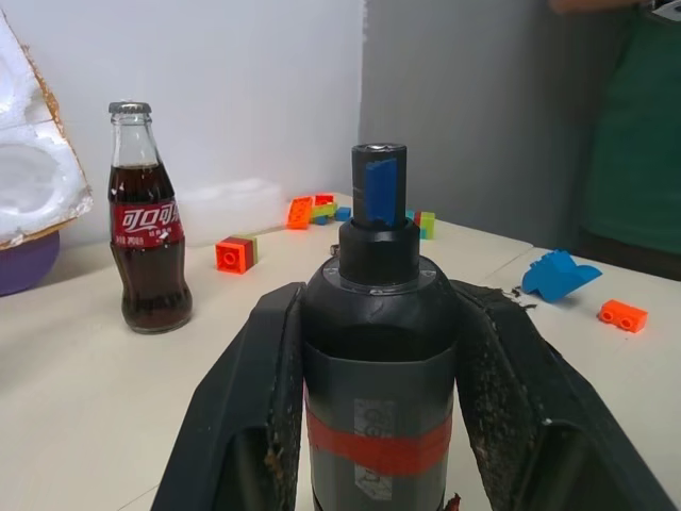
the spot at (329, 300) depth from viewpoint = 82 mm.
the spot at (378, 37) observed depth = 808 mm.
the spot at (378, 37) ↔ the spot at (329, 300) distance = 849 mm.
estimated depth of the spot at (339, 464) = 89 mm.
